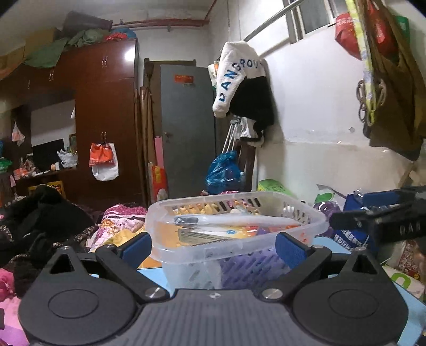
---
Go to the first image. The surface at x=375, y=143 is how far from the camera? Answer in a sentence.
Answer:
The depth at the surface at x=375, y=143 is 0.47 metres.
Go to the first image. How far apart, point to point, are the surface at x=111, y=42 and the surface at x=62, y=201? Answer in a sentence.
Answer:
The estimated distance from the surface at x=62, y=201 to the surface at x=111, y=42 is 2.02 metres.
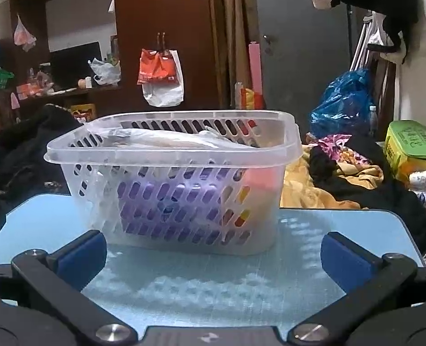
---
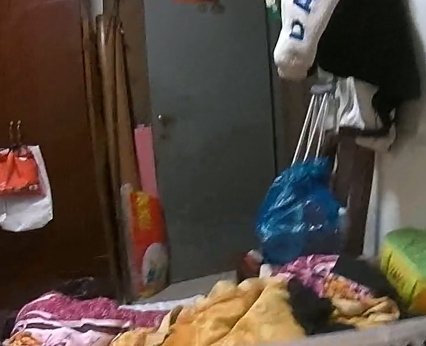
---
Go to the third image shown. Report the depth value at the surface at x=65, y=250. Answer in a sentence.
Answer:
From the look of it, the surface at x=65, y=250 is 2.16 metres from the camera.
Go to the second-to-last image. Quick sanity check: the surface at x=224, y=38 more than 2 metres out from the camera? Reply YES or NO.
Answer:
YES
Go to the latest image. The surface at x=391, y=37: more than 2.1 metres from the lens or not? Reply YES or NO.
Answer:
NO
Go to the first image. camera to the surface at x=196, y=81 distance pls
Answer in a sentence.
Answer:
The camera's distance to the surface at x=196, y=81 comes out to 2.47 metres.
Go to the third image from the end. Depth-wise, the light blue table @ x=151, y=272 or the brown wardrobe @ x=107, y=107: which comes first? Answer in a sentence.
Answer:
In the depth comparison of the light blue table @ x=151, y=272 and the brown wardrobe @ x=107, y=107, the closer one is the light blue table.
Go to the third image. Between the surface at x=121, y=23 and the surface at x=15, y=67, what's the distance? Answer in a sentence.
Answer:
The real-world distance between the surface at x=121, y=23 and the surface at x=15, y=67 is approximately 0.80 metres.
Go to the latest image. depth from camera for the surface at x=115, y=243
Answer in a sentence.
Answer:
The distance from the camera to the surface at x=115, y=243 is 2.35 metres.
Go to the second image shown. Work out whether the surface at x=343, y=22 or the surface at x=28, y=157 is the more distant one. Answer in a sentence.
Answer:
Comparing the surface at x=343, y=22 with the surface at x=28, y=157, the object at greater depth is the surface at x=343, y=22.
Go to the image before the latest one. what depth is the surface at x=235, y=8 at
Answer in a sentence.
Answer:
The surface at x=235, y=8 has a depth from the camera of 2.54 metres.
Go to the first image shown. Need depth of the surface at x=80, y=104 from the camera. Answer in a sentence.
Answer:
The depth at the surface at x=80, y=104 is 1.81 metres.
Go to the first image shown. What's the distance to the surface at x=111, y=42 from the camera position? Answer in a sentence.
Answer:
Relative to the camera, the surface at x=111, y=42 sits at a depth of 1.69 metres.
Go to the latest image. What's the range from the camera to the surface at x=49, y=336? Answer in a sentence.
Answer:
Along the camera's viewing axis, the surface at x=49, y=336 is 0.95 metres out.
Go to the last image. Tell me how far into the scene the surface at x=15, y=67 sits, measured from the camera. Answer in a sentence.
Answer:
The camera is separated from the surface at x=15, y=67 by 2.03 metres.
